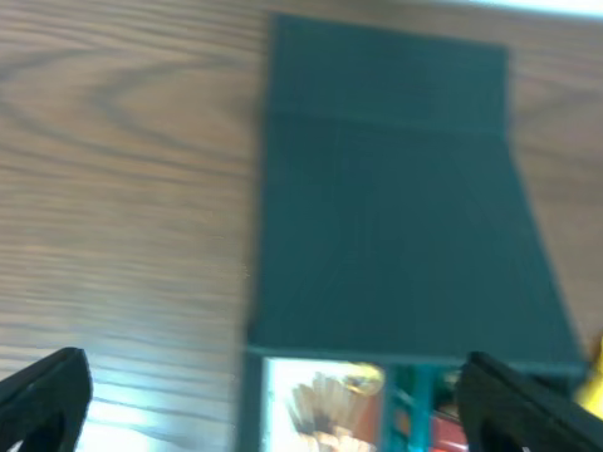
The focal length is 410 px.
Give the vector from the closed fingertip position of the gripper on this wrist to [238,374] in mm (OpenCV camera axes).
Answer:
(-38, 74, 198)

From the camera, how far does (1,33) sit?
27.8 cm

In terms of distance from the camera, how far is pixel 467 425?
0.093m

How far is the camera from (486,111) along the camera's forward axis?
0.337 metres

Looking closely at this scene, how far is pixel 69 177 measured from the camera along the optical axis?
28.0 cm

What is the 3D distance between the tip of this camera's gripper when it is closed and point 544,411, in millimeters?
54

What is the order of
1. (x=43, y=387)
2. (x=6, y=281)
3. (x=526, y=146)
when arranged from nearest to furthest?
1. (x=43, y=387)
2. (x=6, y=281)
3. (x=526, y=146)

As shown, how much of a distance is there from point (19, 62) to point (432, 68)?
31.3 centimetres

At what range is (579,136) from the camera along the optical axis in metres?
0.350

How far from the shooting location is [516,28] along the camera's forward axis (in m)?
0.346

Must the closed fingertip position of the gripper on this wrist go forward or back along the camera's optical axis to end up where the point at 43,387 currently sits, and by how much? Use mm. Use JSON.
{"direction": "back", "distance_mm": 21}

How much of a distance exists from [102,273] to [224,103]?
152 millimetres

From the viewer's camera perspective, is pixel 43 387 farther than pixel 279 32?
No

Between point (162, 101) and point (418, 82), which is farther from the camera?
point (418, 82)

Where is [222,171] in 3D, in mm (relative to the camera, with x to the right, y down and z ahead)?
(-59, -40, 299)

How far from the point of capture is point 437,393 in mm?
272

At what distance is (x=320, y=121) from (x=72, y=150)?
18.4 centimetres

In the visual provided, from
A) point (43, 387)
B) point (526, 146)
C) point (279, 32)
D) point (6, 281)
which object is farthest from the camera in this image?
point (526, 146)

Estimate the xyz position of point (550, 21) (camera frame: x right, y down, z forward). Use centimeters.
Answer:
(20.5, -16.9, 35.2)

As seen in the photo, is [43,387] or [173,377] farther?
[173,377]

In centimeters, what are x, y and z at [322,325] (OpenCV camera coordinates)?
(1.1, 5.6, 23.0)

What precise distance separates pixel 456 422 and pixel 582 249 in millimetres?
181

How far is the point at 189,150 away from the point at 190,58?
7.0 cm

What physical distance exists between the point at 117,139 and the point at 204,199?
3.00 inches

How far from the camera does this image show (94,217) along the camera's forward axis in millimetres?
282

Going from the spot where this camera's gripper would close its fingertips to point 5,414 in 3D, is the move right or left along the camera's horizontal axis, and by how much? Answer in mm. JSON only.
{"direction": "left", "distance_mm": 41}

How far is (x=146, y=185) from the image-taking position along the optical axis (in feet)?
0.948
